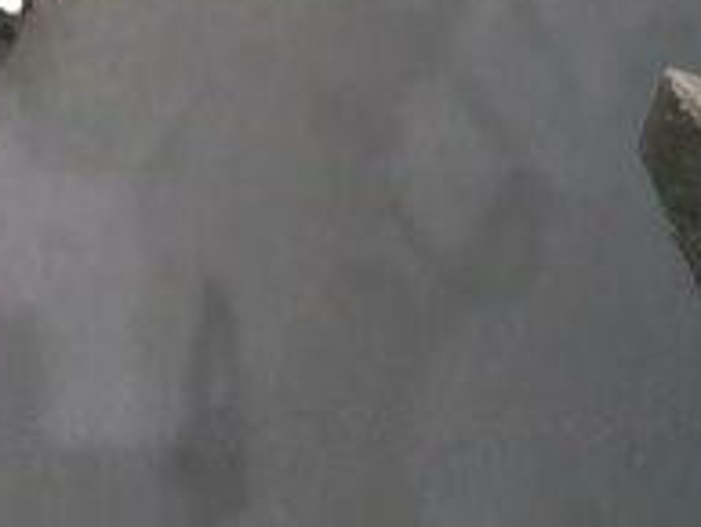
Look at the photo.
real distance the point at 582,216 to the point at 473,150: 4 cm
straight-line distance the point at 277,525 to the point at 346,110: 12 cm
camera depth of the point at 582,216: 37 cm
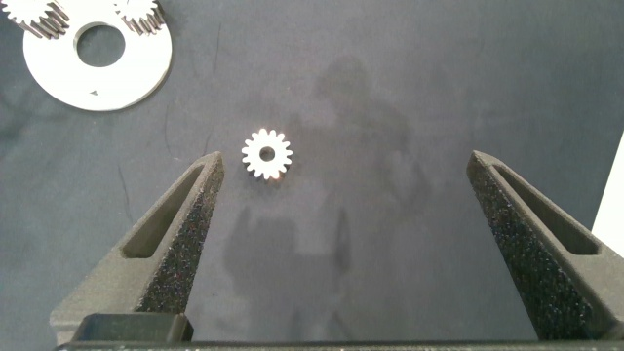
real distance the larger gear @ 267,154 to the point at 54,165: 21 cm
straight-line distance the point at 143,267 to the point at 460,17: 44 cm
camera depth of the larger gear @ 267,154: 33 cm
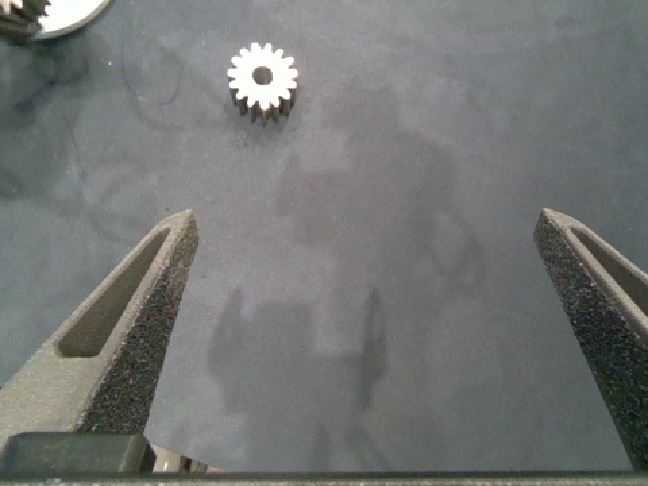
real distance the point at 552,119 to the larger gear @ 262,78: 24 cm
straight-line distance the point at 647,454 to the point at 496,188: 30 cm
camera depth of the point at 273,274: 33 cm
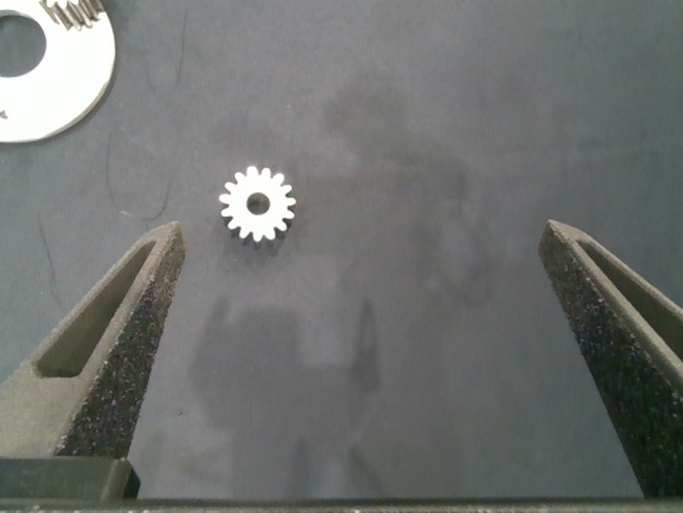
real distance the point at 281,198 to the point at 416,164: 11 cm
straight-line distance the point at 208,195 to the toothed wheel @ 256,204: 4 cm
camera depth of the point at 416,164: 35 cm
